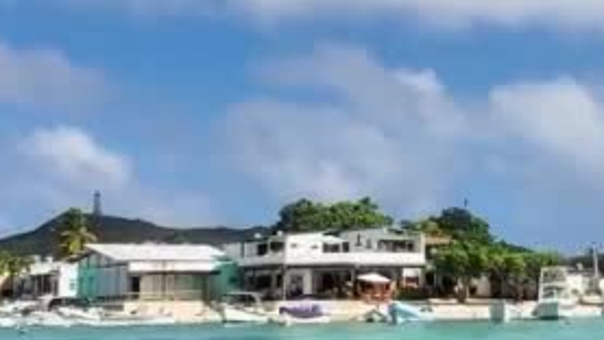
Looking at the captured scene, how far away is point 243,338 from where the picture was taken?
61.0 metres

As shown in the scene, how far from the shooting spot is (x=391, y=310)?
75.3m

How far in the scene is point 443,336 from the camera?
58.8 metres

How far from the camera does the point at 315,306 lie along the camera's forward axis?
3132 inches

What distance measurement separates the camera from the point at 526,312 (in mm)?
79200

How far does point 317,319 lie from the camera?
7856 centimetres

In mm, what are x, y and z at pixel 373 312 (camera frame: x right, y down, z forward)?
(4727, 9350, 79933)

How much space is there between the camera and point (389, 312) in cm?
7579

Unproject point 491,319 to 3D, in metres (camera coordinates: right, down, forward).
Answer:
(12.30, 9.70, 78.75)

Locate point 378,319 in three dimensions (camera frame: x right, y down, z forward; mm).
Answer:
(4890, 9540, 77985)

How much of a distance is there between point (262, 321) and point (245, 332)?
9733mm

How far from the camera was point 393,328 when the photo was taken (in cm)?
6967

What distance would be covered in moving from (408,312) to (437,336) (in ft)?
54.2

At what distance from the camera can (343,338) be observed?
58949 millimetres
